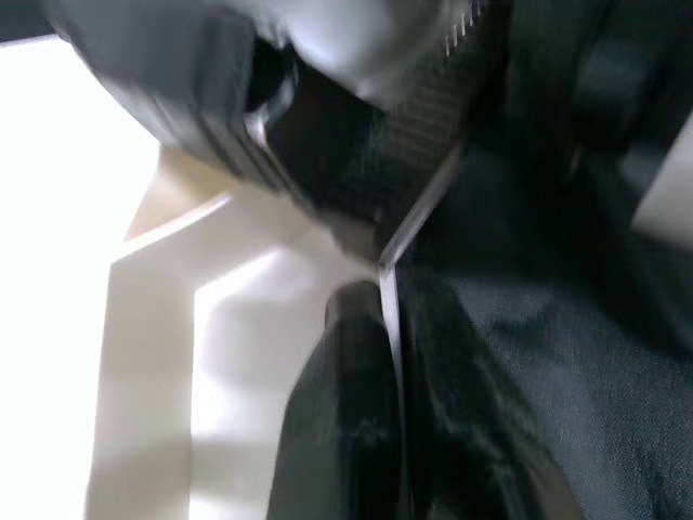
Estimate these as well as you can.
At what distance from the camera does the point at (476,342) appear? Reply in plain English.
Close to 0.069 metres.
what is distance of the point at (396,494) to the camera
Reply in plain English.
I'd say 0.063 metres.
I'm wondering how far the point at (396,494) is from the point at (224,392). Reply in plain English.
I'd say 0.087 metres.
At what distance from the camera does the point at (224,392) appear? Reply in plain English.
It's roughly 0.136 metres from the lens.
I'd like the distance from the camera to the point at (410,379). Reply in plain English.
Maybe 0.069 metres.
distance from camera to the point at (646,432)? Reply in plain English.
About 0.105 metres.
